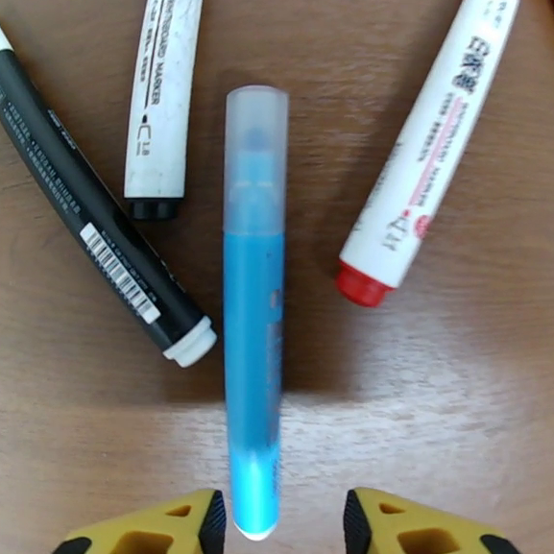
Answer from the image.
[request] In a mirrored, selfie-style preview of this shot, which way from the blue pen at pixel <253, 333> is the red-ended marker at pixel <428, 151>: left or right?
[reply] Left
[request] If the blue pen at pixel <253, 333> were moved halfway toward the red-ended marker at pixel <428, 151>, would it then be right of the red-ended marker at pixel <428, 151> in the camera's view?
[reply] No
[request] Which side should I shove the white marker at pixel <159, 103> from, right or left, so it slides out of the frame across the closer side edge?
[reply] Right
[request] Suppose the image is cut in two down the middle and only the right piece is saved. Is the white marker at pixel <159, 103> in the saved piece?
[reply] No
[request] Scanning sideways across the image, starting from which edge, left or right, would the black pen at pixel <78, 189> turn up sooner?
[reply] Left
